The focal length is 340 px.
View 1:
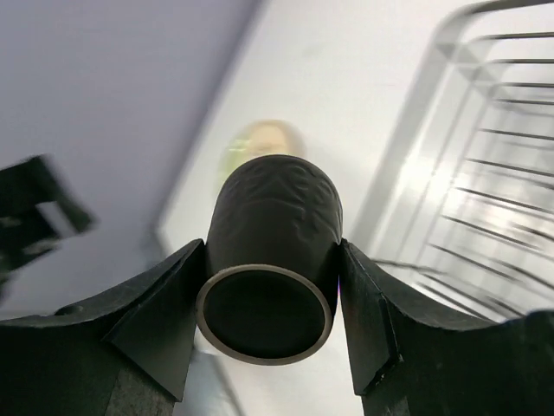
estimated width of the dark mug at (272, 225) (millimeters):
51
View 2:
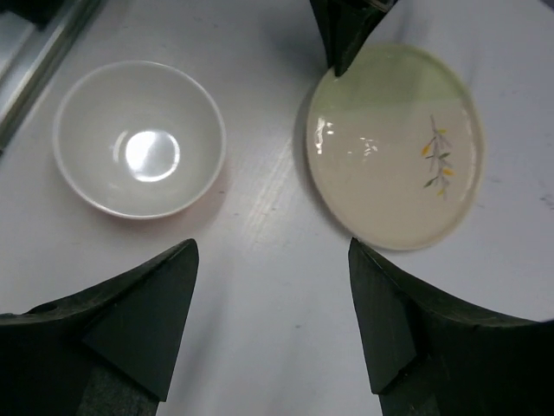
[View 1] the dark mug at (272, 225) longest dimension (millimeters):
90
